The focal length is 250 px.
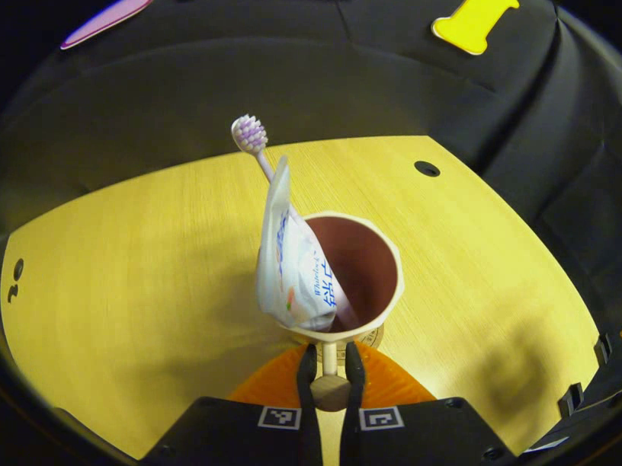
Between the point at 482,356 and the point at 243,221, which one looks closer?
the point at 482,356

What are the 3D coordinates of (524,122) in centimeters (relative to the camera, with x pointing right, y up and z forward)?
(56.1, 34.9, 39.7)

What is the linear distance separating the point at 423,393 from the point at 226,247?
258mm

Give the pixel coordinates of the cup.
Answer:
(359, 277)

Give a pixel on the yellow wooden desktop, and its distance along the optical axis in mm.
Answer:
[152, 262], 253 mm

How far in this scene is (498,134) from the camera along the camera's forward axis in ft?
1.58

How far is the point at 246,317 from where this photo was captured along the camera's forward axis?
22.5cm

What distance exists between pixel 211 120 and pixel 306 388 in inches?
14.22

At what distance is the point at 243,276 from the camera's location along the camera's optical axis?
10.03 inches

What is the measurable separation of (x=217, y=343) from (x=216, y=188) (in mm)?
245

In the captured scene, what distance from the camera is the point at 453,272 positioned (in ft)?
0.88

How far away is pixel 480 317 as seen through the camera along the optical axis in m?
0.23

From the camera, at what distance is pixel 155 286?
0.768 ft

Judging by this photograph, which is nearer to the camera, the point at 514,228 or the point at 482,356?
the point at 482,356

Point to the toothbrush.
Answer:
(251, 139)

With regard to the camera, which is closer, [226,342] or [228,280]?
[226,342]

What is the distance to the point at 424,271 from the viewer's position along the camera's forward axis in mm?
270

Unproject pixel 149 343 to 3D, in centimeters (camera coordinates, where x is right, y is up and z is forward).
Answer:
(-17.5, -12.8, 19.0)

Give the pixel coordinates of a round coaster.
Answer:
(373,336)

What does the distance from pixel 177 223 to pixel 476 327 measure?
405 mm

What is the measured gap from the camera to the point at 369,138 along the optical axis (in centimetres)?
45.8

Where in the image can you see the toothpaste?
(290, 262)
